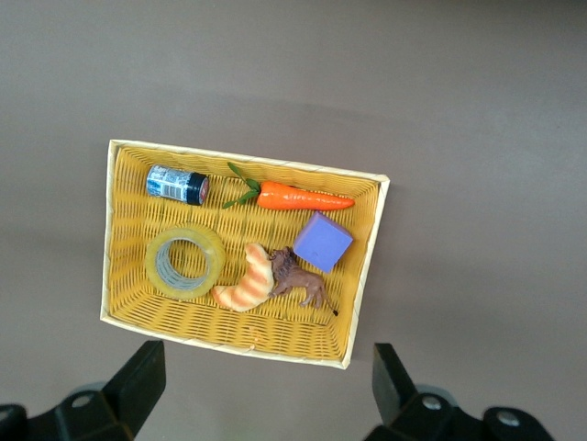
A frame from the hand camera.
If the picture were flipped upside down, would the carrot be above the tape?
No.
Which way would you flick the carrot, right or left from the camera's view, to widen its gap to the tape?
Right.
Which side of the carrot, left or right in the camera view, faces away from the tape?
Right.
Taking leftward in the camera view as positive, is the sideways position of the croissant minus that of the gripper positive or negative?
Positive.
